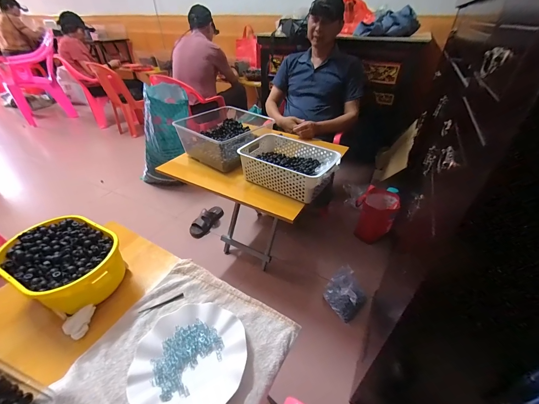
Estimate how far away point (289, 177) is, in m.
0.817
